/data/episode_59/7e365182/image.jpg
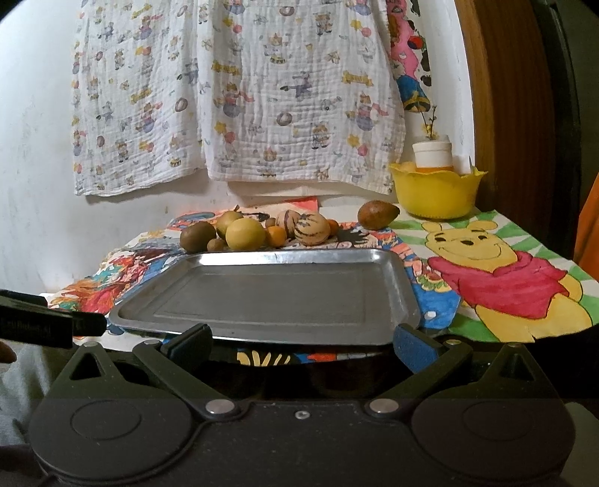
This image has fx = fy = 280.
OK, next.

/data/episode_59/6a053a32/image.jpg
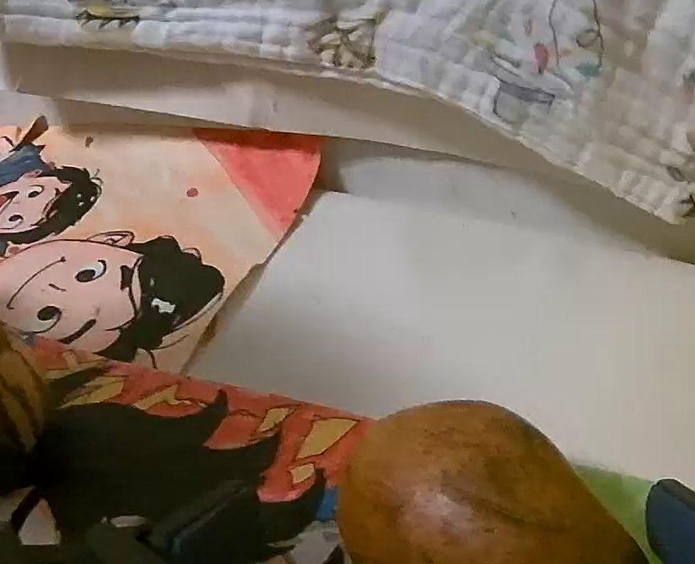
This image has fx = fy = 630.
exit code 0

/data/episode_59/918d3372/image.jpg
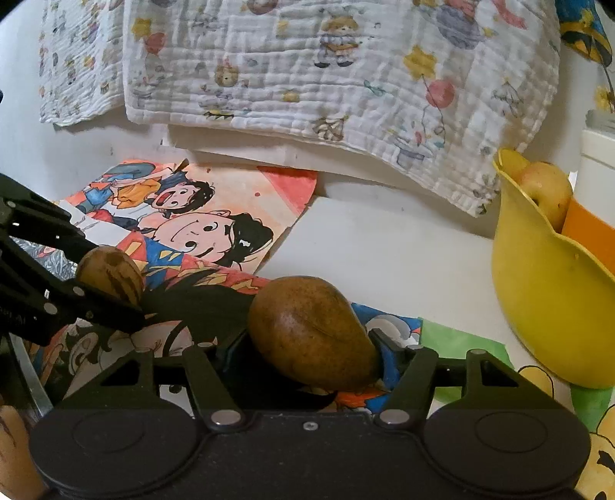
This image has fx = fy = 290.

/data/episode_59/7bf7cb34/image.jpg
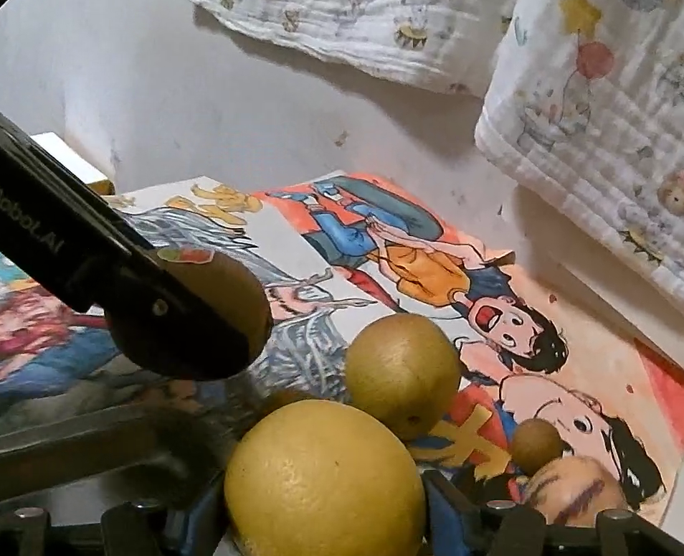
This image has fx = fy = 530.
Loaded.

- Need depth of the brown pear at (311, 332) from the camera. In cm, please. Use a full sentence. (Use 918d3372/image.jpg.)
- The brown pear at (311, 332) appears at a camera distance of 10.8 centimeters.
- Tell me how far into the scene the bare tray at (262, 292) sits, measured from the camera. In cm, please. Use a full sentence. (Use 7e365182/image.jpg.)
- The z-distance from the camera to the bare tray at (262, 292) is 30.8 centimeters.
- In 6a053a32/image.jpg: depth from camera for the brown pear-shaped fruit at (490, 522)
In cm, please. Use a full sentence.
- The distance between the lens and the brown pear-shaped fruit at (490, 522) is 11.2 centimeters.
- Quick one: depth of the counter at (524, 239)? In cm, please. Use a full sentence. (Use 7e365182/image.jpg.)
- Judging by eye, the counter at (524, 239) is 35.9 centimeters from the camera.
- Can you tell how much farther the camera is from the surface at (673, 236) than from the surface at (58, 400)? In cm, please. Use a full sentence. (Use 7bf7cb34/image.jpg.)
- Subtracting the depth of the surface at (58, 400) from that of the surface at (673, 236) gives 10.3 centimeters.
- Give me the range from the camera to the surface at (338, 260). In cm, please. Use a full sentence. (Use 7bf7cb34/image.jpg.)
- The distance between the lens and the surface at (338, 260) is 37.8 centimeters.
